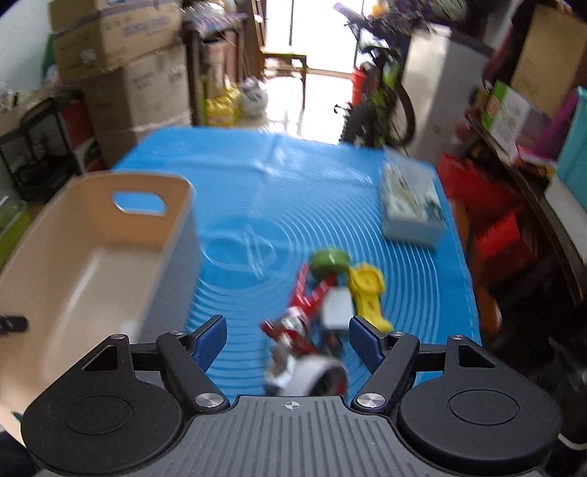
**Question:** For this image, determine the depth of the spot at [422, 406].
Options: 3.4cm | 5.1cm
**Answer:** 5.1cm

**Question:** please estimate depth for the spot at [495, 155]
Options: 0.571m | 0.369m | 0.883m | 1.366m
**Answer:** 0.883m

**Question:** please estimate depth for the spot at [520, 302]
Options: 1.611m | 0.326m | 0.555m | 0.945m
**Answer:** 0.555m

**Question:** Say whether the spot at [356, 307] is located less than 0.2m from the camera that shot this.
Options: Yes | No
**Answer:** No

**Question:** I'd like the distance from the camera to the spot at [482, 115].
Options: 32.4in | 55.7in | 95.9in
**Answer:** 32.4in

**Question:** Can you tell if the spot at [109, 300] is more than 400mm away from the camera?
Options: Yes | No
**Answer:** No

